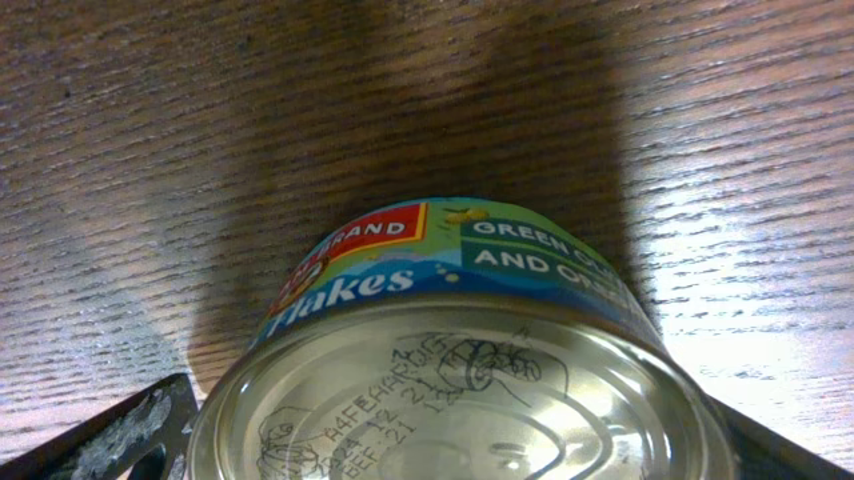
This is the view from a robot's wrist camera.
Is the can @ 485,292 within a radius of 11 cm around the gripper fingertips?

yes

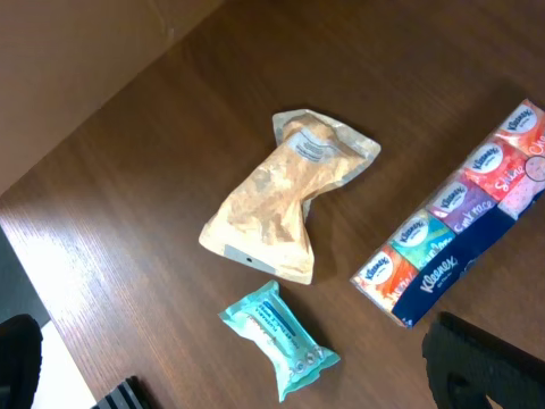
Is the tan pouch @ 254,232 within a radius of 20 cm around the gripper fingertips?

no

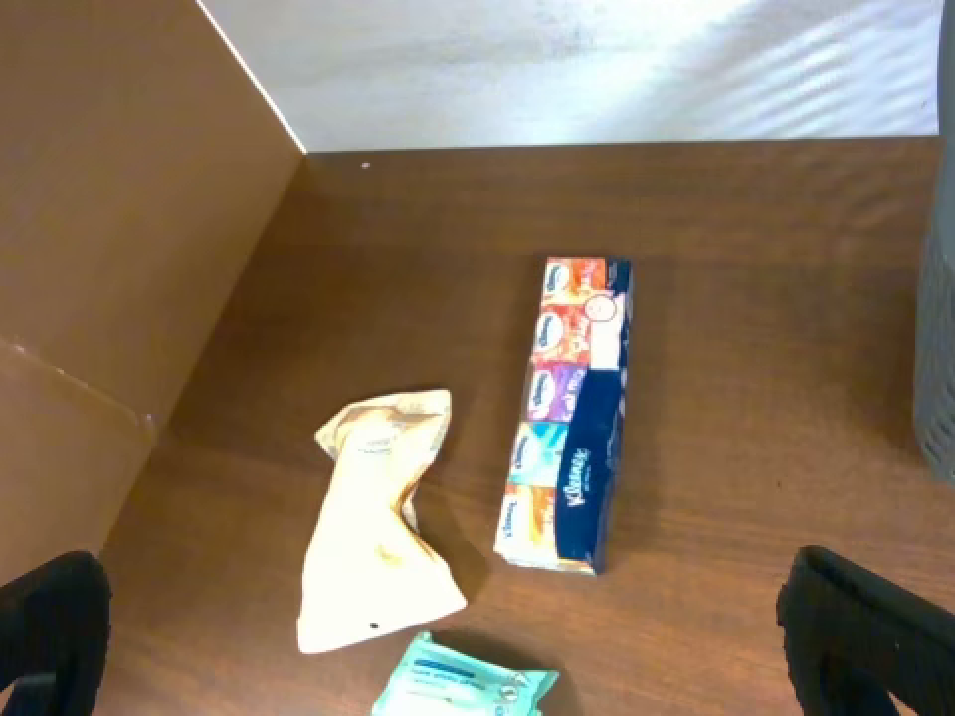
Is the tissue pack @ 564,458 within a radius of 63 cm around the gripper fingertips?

yes

